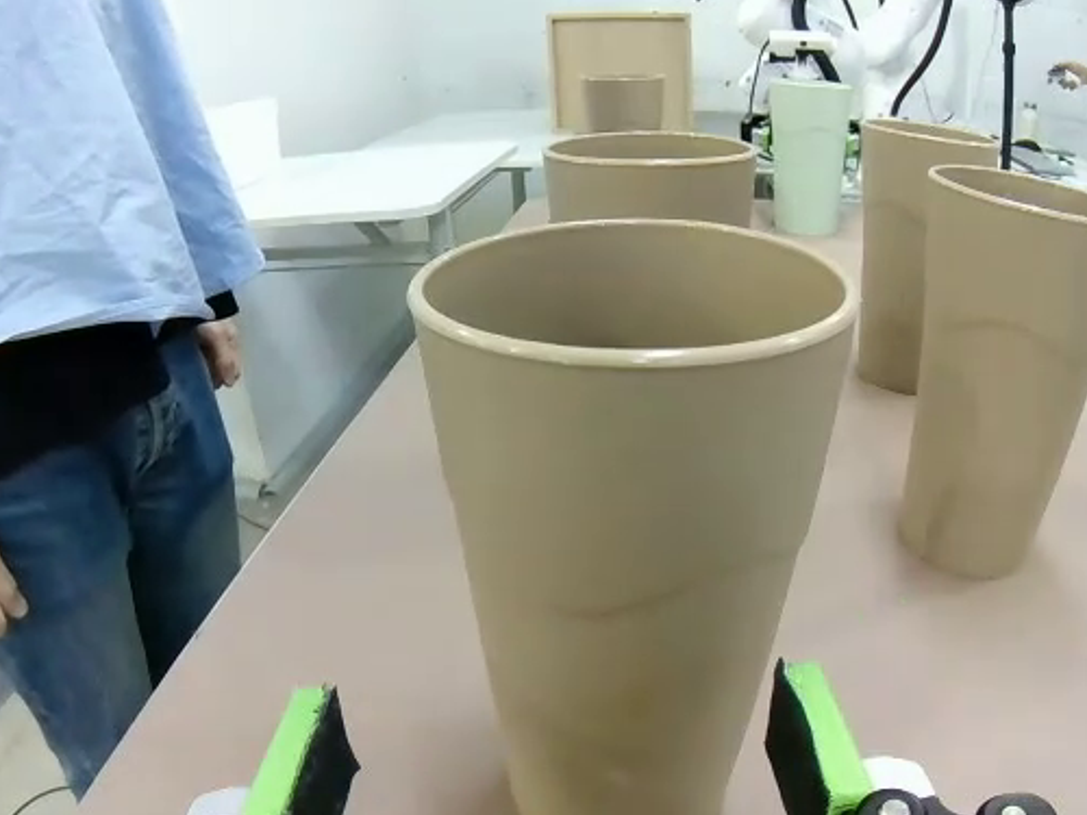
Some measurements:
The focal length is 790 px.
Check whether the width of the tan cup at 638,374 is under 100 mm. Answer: Yes.
